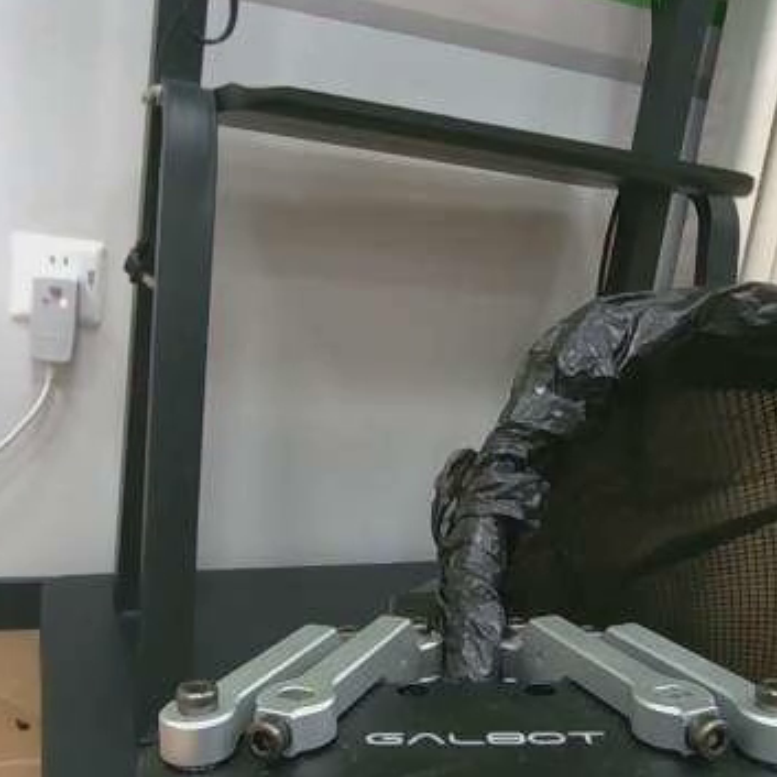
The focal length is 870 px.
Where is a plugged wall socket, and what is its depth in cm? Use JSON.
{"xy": [29, 274], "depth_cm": 86.9}
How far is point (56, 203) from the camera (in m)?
0.866
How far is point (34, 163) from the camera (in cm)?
85.0
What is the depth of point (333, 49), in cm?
91.7
